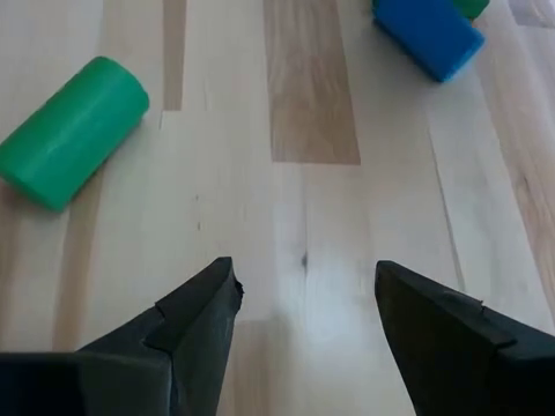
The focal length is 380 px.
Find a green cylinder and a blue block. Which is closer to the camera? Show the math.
Green cylinder: pixel (45, 160), depth ≈ 13.7 cm
Blue block: pixel (434, 32), depth ≈ 20.2 cm
Compare the depths: 13.7 < 20.2
Closer to the camera: green cylinder
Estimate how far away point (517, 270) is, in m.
0.185
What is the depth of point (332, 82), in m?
0.208
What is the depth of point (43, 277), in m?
0.145
